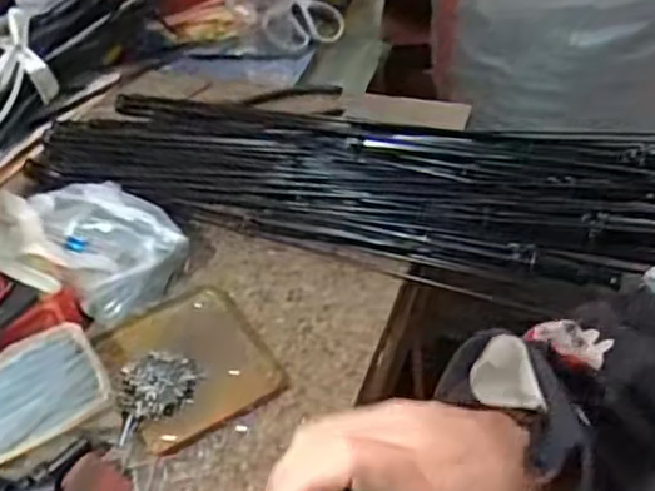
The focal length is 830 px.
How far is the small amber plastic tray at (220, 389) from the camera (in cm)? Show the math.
Edges: (138, 436), (278, 362)
Real size ≈ 10.9 cm
Size in pixels = √((278 - 138)² + (436 - 362)²) = 158 px
Distance from the camera = focal length · real size / size in pixels = 830 · 10.9 / 158 = 57.3 cm
